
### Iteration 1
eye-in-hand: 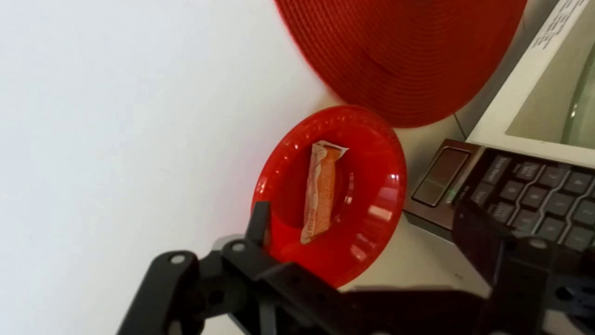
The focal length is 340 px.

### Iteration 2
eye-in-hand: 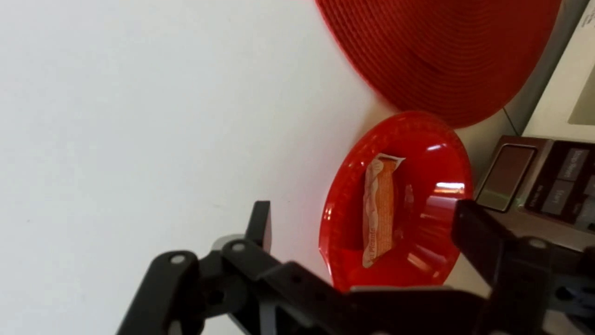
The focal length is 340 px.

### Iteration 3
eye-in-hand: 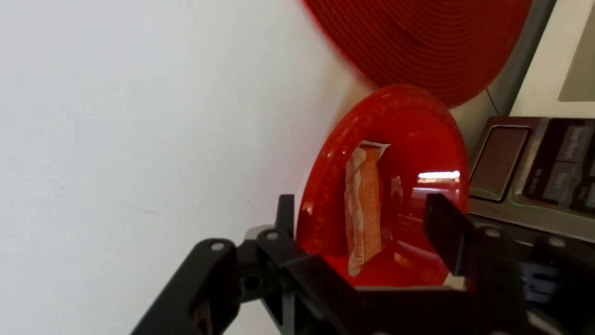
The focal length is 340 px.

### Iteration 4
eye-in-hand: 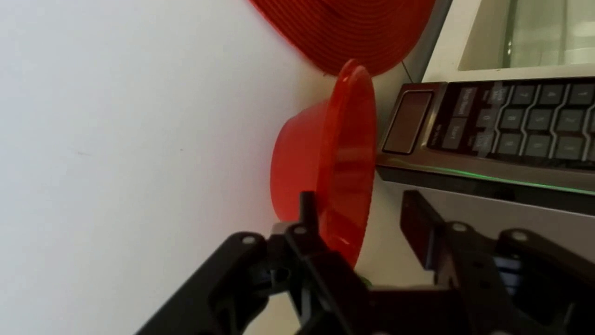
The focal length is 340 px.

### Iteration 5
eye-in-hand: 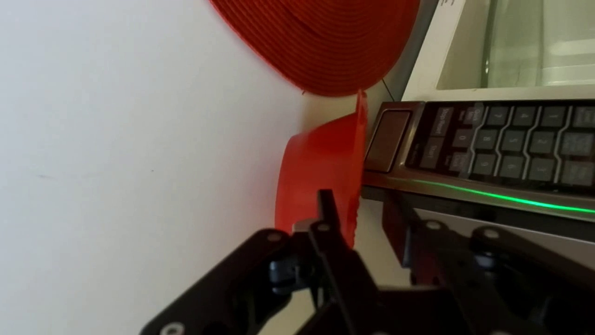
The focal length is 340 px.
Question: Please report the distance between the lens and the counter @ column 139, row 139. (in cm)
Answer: 18.4 cm

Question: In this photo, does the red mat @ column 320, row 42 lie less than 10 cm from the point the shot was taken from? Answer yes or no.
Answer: No

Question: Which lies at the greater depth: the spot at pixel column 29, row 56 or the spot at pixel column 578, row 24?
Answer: The spot at pixel column 578, row 24

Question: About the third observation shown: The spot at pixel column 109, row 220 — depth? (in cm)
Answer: 14.1 cm

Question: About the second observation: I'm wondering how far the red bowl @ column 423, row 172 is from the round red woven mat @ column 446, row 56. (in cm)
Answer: 10.2 cm

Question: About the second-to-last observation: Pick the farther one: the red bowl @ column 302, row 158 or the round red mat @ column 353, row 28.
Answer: The round red mat

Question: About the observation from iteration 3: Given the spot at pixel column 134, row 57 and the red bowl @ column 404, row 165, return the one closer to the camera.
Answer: The spot at pixel column 134, row 57

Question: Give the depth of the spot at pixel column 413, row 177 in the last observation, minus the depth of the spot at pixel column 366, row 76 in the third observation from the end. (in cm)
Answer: 5.7 cm

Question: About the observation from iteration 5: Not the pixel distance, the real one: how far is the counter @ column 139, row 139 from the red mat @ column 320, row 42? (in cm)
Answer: 16.7 cm

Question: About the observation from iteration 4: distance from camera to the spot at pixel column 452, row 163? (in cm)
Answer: 26.1 cm

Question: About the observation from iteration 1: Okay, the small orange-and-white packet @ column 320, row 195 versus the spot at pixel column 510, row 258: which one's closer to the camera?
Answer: The spot at pixel column 510, row 258

